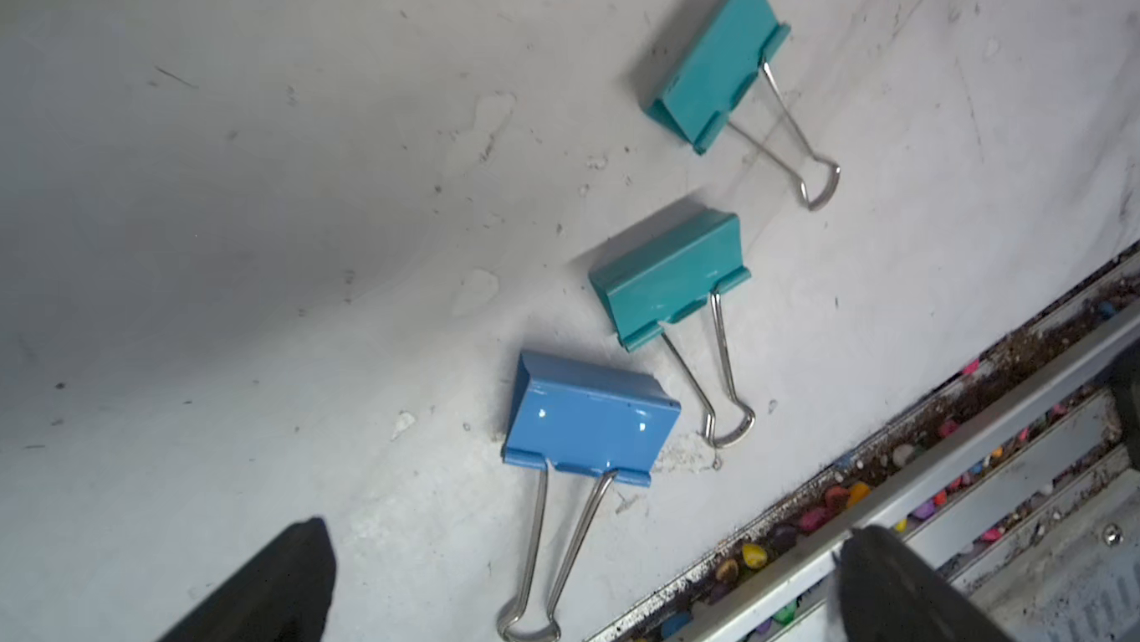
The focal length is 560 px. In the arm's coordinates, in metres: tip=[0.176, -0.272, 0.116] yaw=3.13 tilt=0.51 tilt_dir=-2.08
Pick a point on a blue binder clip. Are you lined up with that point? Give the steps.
Blue binder clip: pixel (590, 416)
Going straight down, the gripper lands at: (529, 407)
Offset right in the image ≈ 0.019 m
Offset up in the image ≈ -0.004 m
Image right, in the arm's axes = (cos(yaw), sin(yaw)) = (cos(3.13), sin(3.13)) = (-1.000, 0.012)
Image up, in the arm's axes = (-sin(yaw), cos(yaw)) = (-0.012, -1.000)
Move = offset right × image right + offset up × image up = 0.019 × (-1.000, 0.012) + (-0.004) × (-0.012, -1.000) = (-0.019, 0.004) m
New position = tip + move = (0.176, -0.272) + (-0.019, 0.004) = (0.157, -0.268) m
Length of the move = √((-0.019)² + 0.004²) = 0.019 m
Lined up (within 0.02 m)? 0.019 < 0.02, so yes
